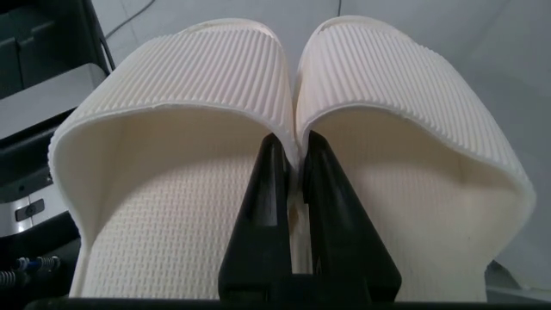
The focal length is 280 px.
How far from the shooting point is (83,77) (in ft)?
1.080

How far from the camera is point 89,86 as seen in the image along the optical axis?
0.324 m

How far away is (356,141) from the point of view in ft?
0.481

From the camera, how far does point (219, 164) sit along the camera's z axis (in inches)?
5.99

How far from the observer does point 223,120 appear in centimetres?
15.5

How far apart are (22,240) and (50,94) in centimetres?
16.7

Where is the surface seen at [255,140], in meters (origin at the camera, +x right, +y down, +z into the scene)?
(-0.011, -0.007, 0.155)

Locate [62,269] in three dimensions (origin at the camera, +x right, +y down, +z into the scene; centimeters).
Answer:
(-22.9, 12.6, 30.1)

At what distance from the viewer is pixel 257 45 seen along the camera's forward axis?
0.154m

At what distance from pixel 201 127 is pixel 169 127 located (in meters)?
0.018

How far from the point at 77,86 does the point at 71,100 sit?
0.018 metres

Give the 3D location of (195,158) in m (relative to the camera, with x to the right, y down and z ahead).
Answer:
(-0.044, 0.003, 0.153)

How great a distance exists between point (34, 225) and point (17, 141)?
0.331ft

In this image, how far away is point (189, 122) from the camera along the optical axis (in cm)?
15.4

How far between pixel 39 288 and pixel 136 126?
0.887 ft

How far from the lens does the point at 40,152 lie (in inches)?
13.07

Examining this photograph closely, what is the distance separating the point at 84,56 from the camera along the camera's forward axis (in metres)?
0.344
